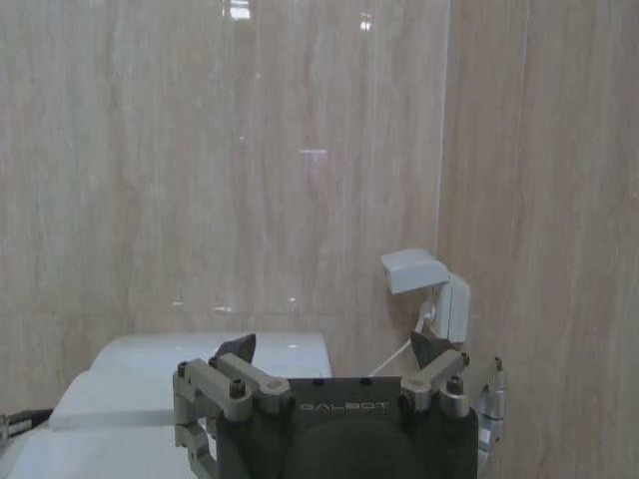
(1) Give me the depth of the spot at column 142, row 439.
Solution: 405 millimetres.
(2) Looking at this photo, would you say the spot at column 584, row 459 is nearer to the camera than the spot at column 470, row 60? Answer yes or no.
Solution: Yes.
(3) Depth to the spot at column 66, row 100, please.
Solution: 652 millimetres.
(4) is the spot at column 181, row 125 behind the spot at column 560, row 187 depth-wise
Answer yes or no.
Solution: Yes.
